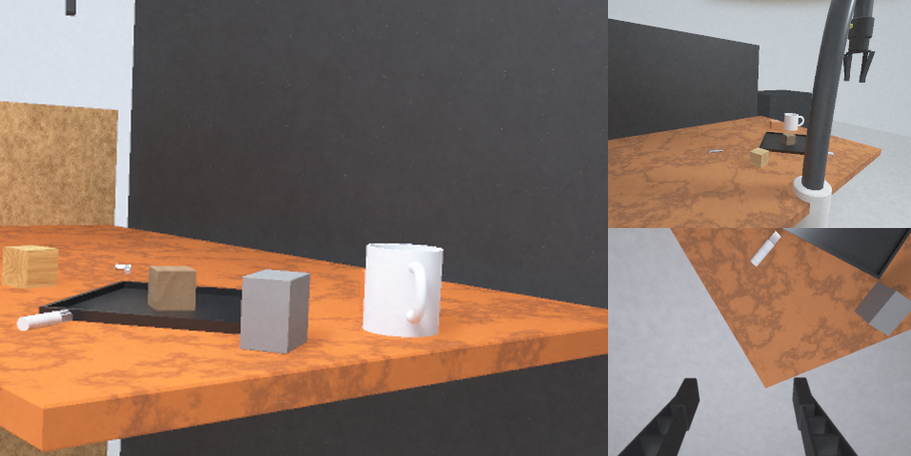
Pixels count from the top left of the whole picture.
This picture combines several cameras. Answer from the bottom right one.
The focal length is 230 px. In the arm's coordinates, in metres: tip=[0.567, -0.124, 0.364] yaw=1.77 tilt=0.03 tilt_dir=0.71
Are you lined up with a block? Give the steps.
Block: pixel (884, 308)
Where the gripper would land: (752, 290)
Offset right in the picture ≈ 0.194 m
Offset up in the picture ≈ -0.014 m
Picture right, in the arm's axes = (cos(yaw), sin(yaw)) = (cos(1.77), sin(1.77)) = (-0.198, 0.980)
Picture up, in the arm's axes = (-sin(yaw), cos(yaw)) = (-0.980, -0.198)
Move = offset right × picture right + offset up × picture up = 0.194 × (-0.198, 0.980) + (-0.014) × (-0.980, -0.198) = (-0.025, 0.193) m
Goal = tip + move = (0.567, -0.124) + (-0.025, 0.193) = (0.542, 0.069) m
Distance to move = √((-0.025)² + 0.193²) = 0.195 m
Lined up (within 0.02 m)? 0.195 ≥ 0.02, so no
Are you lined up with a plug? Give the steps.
Plug: pixel (765, 248)
Where the gripper would land: (752, 290)
Offset right in the picture ≈ 0.021 m
Offset up in the picture ≈ 0.064 m
Picture right, in the arm's axes = (cos(yaw), sin(yaw)) = (cos(1.77), sin(1.77)) = (-0.198, 0.980)
Picture up, in the arm's axes = (-sin(yaw), cos(yaw)) = (-0.980, -0.198)
Move = offset right × picture right + offset up × picture up = 0.021 × (-0.198, 0.980) + 0.064 × (-0.980, -0.198) = (-0.067, 0.008) m
Goal = tip + move = (0.567, -0.124) + (-0.067, 0.008) = (0.500, -0.116) m
Distance to move = √((-0.067)² + 0.008²) = 0.067 m
Lined up (within 0.02 m)? 0.067 ≥ 0.02, so no
